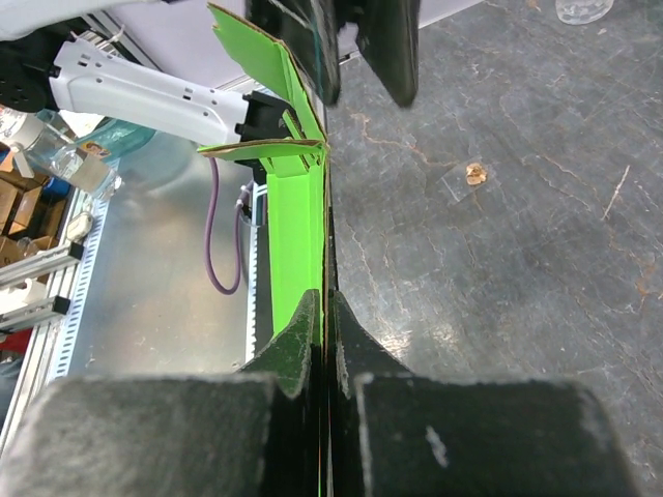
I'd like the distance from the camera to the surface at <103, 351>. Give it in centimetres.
61.9cm
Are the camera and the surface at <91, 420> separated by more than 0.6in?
yes
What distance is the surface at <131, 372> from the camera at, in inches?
22.6in
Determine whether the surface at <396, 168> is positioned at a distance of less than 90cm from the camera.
yes
